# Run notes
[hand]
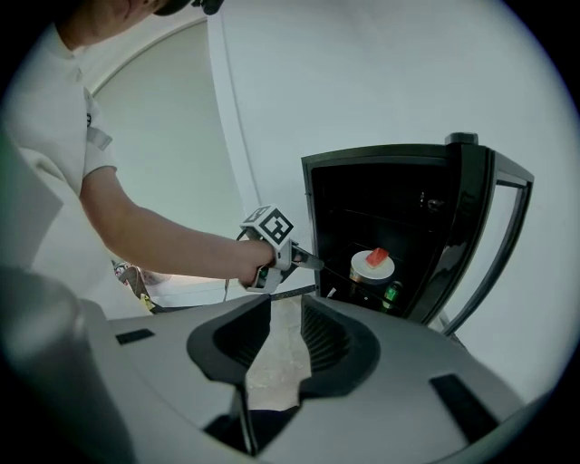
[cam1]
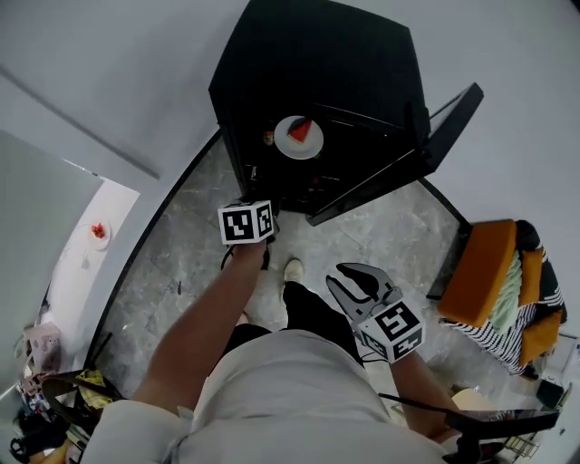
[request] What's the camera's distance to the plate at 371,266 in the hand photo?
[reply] The camera is 43.9 cm from the plate at 371,266 in the hand photo.
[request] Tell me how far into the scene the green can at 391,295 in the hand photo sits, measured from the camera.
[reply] The camera is 45.1 cm from the green can at 391,295 in the hand photo.
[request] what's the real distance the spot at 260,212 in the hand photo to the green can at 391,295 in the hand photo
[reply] Approximately 58.8 cm.
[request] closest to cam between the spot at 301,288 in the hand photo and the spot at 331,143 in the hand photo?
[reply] The spot at 331,143 in the hand photo is in front.
